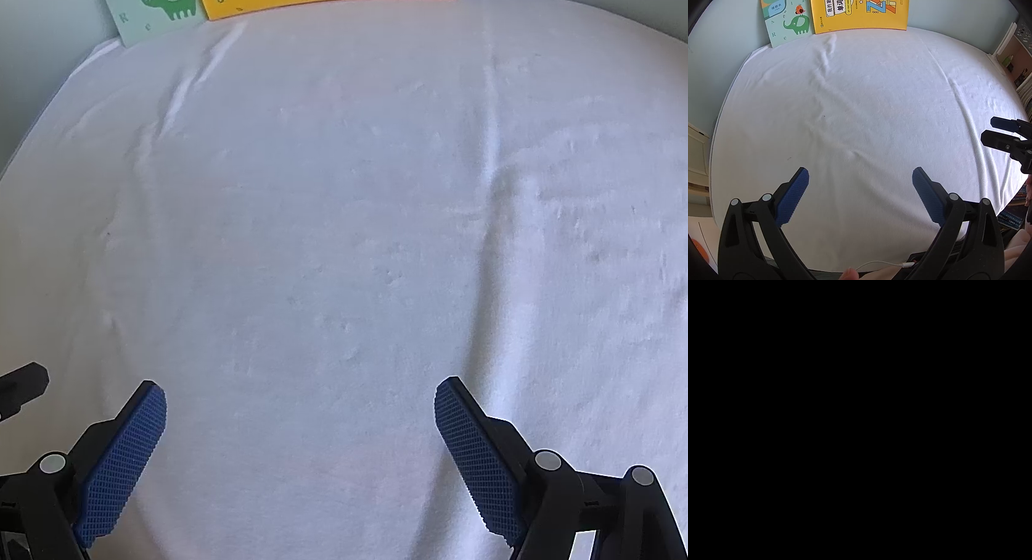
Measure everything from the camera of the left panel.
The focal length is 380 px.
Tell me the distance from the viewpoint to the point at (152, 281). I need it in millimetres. approx. 259 mm
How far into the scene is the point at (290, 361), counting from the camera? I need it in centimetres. approx. 21.7 cm
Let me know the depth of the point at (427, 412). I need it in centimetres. approx. 19.2 cm
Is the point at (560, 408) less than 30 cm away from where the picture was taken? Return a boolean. true
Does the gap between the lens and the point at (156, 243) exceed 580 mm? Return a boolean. false
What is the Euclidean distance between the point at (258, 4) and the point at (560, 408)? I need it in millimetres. approx. 519 mm
